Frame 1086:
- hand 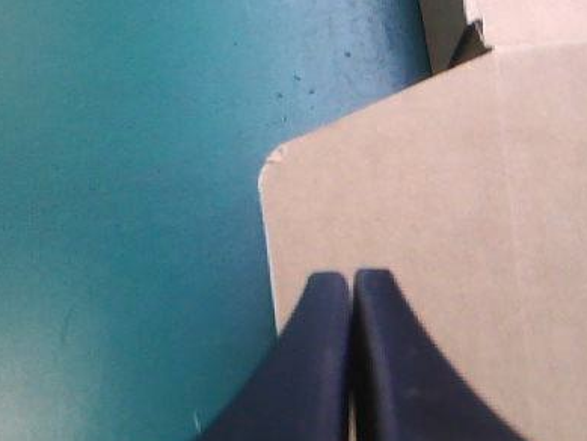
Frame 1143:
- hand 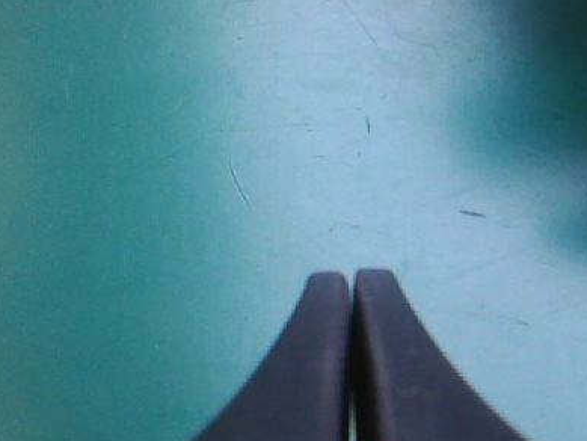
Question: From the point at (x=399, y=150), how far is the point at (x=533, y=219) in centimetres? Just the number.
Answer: 5.6

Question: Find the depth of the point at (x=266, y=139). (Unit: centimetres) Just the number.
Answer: 28.6

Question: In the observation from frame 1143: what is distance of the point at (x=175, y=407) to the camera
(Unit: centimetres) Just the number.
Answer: 25.0

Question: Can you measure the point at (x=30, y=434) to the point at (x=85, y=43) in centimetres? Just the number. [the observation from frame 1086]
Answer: 19.1

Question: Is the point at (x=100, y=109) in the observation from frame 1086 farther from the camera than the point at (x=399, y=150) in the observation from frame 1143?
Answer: yes

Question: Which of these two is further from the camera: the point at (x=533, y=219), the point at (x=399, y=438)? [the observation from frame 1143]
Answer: point at (x=533, y=219)

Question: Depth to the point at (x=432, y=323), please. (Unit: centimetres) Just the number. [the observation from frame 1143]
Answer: 26.0

